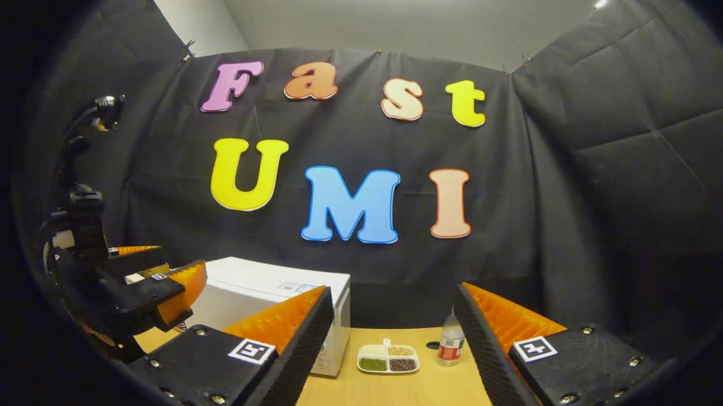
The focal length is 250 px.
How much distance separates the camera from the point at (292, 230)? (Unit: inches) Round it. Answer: 35in
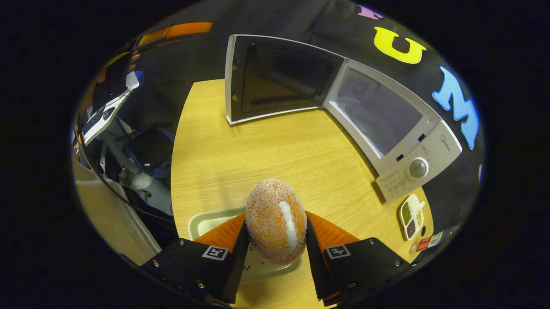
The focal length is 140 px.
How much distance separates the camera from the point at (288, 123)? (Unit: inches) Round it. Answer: 14in
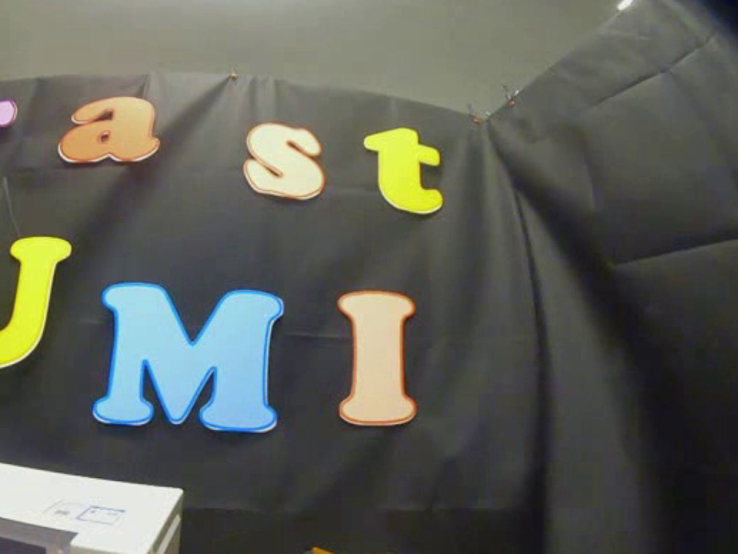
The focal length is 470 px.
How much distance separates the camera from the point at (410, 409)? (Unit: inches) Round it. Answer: 34in
